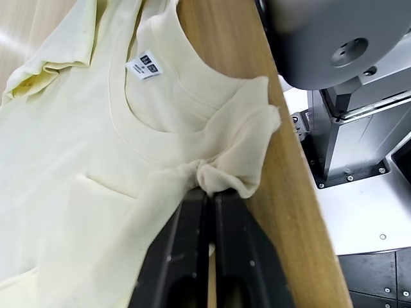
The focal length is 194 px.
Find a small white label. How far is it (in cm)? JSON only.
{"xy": [142, 66], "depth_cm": 14.2}
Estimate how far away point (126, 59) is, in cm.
17.6
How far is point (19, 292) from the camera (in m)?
0.169
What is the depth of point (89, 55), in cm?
20.2
